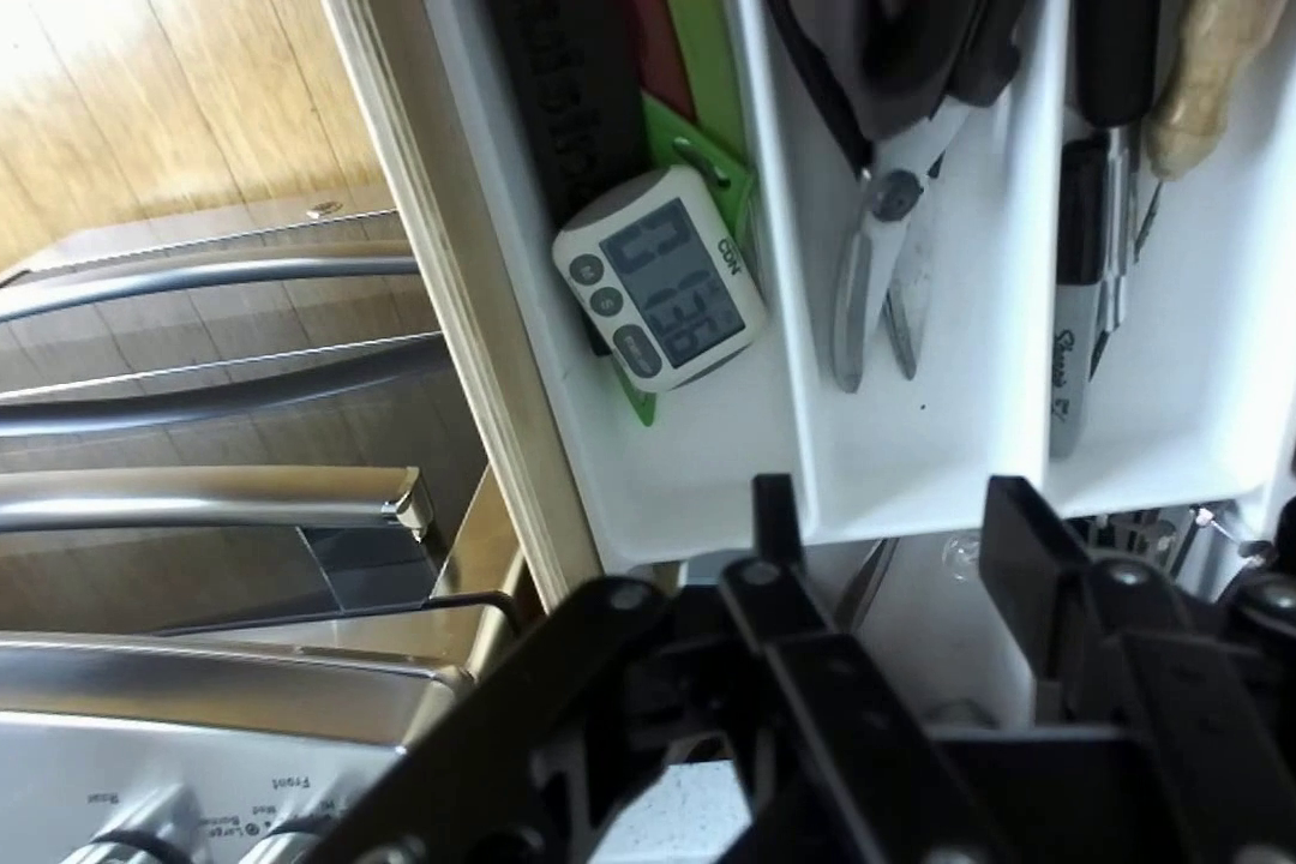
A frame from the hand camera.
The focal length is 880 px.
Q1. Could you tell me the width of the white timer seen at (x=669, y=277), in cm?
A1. 6.3 centimeters

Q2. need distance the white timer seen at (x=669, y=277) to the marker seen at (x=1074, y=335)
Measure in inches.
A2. 6.4 inches

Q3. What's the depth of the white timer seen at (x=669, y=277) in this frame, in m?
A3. 0.338 meters

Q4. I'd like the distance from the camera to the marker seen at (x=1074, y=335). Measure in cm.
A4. 35.2 centimeters

